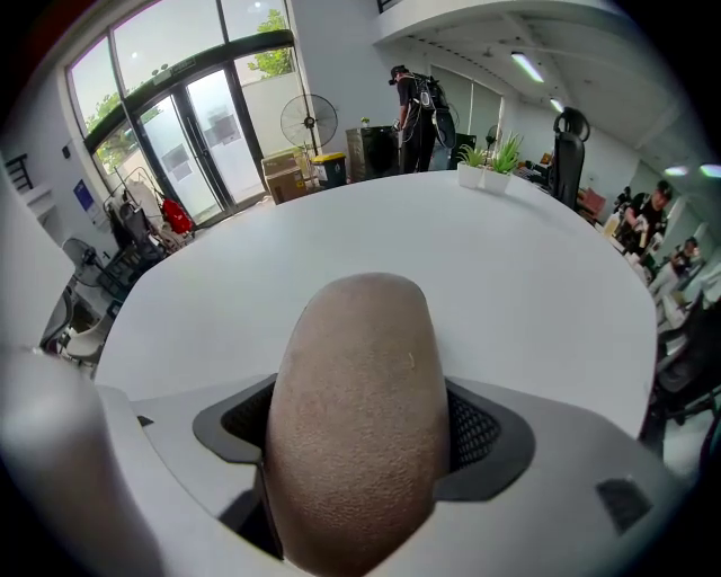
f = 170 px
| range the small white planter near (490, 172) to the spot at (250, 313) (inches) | 17.0 |
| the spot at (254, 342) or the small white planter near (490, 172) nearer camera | spot at (254, 342) |
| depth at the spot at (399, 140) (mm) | 1840 |
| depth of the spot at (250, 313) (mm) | 146 |
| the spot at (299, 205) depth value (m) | 0.283 |
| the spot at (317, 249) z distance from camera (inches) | 7.7 |
